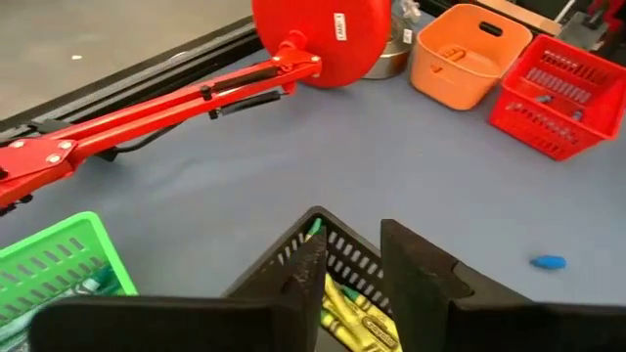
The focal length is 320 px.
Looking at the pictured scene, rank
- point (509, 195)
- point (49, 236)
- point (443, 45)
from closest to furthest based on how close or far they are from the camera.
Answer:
point (49, 236)
point (509, 195)
point (443, 45)

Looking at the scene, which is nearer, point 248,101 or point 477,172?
point 248,101

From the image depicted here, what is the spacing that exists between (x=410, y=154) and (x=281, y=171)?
135 millimetres

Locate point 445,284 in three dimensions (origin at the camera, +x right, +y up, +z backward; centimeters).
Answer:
(2.6, -2.1, -6.3)

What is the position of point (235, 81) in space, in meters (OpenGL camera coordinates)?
(-0.068, 0.082, -0.266)

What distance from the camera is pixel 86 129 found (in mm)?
240

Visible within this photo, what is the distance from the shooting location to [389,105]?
371 millimetres

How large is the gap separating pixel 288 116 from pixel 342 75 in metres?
0.073

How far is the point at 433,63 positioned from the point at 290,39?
15.8cm

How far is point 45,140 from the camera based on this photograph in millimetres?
229

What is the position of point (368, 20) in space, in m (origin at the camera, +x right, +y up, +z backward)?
(0.047, 0.142, -0.281)

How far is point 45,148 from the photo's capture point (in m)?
0.224

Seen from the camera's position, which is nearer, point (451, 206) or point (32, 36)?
point (451, 206)

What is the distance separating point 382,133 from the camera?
1.124ft

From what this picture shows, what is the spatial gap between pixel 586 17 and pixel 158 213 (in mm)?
694

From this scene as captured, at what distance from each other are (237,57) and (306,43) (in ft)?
0.375

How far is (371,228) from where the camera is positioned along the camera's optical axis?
27.4cm

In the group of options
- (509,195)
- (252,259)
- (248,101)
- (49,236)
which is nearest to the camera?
(49,236)

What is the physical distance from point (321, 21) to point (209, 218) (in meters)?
0.209

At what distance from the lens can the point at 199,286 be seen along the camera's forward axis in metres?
0.232

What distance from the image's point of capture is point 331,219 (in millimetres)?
212

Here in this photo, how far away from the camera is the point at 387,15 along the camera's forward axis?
0.925 ft

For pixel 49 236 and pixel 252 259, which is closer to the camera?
pixel 49 236
